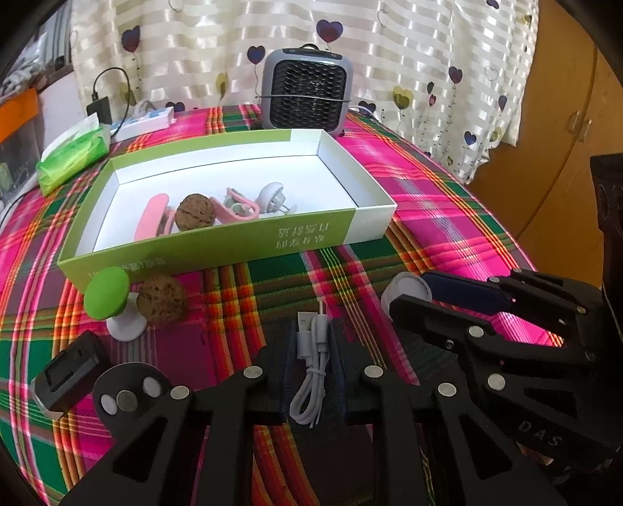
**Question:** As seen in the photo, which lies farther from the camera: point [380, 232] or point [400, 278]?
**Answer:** point [380, 232]

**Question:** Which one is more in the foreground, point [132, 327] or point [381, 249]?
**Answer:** point [132, 327]

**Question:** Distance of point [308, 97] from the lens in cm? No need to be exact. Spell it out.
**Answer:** twenty-five centimetres

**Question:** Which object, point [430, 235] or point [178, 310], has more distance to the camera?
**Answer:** point [430, 235]

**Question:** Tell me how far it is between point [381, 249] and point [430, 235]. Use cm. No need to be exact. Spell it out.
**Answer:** six centimetres

